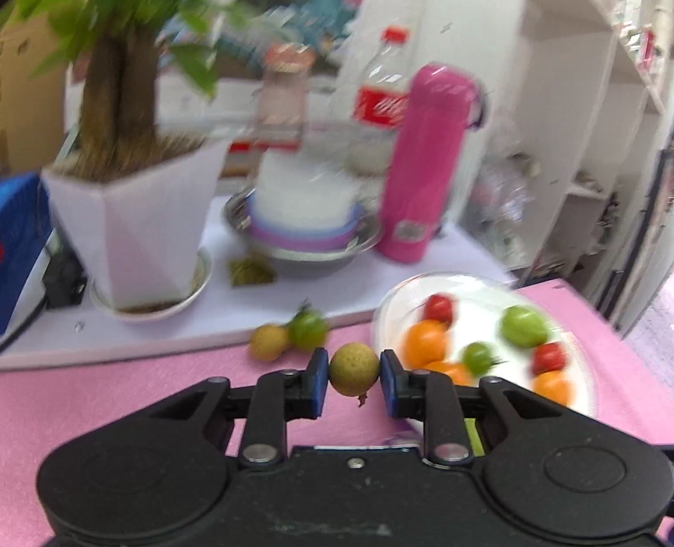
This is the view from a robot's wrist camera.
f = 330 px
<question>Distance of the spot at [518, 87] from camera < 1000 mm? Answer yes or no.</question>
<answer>Yes.</answer>
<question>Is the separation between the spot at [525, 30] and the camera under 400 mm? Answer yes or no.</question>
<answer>No.</answer>
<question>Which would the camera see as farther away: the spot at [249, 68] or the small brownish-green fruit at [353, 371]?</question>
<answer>I think the spot at [249, 68].</answer>
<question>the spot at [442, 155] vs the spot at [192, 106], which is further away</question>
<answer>Probably the spot at [192, 106].</answer>
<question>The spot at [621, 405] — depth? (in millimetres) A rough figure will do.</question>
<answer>Its depth is about 226 mm.</answer>
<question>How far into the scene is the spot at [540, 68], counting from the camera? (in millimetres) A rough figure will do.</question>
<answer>That's 525 mm.</answer>
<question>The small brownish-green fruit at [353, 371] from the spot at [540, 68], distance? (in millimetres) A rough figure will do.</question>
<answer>Best guess: 788 mm.</answer>
